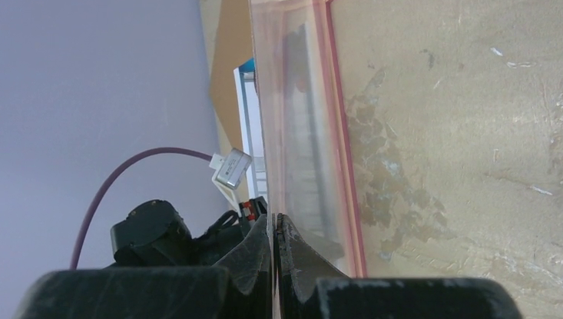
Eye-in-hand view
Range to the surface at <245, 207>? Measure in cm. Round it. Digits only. 37
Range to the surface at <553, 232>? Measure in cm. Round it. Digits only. 22
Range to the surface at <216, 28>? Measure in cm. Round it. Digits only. 73
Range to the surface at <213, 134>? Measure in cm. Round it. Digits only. 85
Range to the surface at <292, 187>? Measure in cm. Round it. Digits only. 42
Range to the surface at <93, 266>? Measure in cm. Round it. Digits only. 73
